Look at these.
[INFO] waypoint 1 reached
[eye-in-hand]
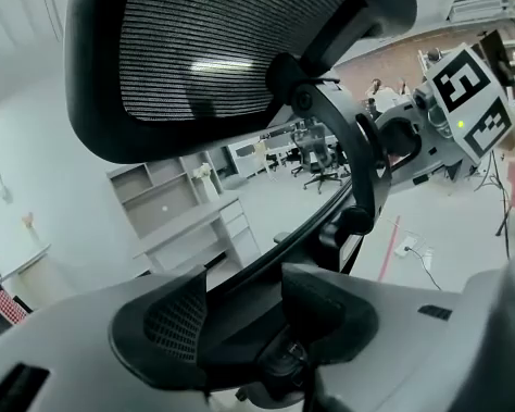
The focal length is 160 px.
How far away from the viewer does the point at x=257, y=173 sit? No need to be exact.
5.0 metres
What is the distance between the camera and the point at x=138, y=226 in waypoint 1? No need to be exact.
1.2 metres
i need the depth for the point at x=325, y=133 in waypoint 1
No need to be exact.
2.2 metres
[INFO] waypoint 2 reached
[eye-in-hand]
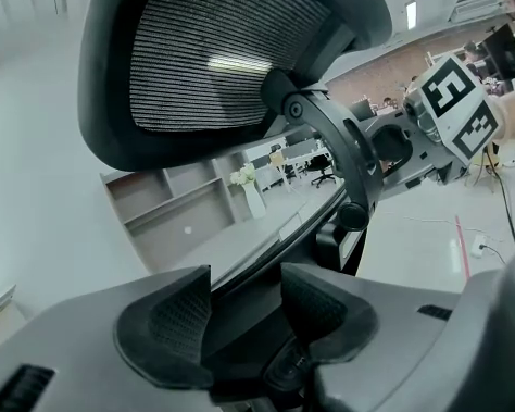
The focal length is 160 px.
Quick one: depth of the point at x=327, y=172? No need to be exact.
3.3 metres
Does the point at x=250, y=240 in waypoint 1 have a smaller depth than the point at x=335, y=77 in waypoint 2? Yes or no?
yes
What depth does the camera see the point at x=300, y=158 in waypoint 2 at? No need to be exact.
3.1 metres
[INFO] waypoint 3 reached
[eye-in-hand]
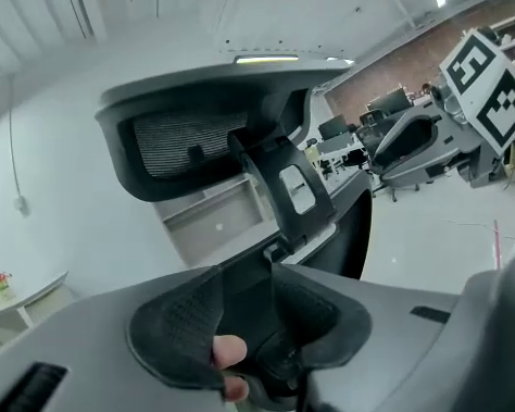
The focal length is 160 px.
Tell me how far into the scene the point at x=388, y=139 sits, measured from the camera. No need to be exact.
0.2 metres
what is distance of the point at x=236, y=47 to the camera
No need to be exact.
1.8 metres
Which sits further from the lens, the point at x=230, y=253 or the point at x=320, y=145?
the point at x=320, y=145
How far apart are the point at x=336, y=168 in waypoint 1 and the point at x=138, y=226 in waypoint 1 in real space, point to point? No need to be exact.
3.0 metres
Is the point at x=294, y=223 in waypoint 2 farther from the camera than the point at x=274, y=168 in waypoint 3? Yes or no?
yes
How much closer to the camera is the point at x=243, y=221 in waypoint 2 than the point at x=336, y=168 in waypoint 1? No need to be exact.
1.7 metres
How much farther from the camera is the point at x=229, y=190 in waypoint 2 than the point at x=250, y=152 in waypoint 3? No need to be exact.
0.9 metres
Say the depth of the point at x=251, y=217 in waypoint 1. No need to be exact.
2.5 metres
